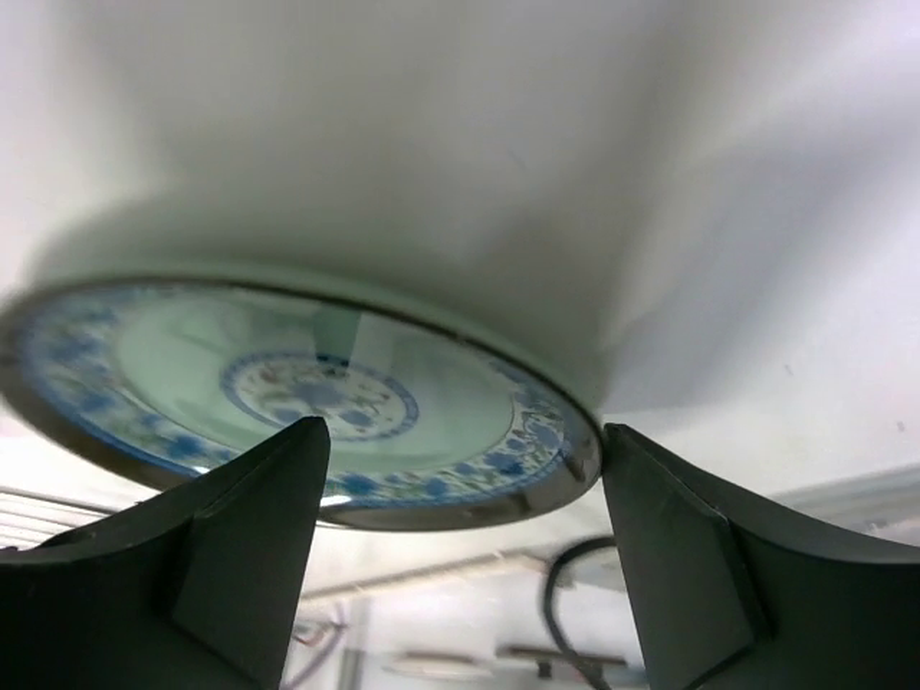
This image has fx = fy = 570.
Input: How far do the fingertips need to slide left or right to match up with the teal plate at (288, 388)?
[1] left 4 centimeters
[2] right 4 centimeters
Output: 1
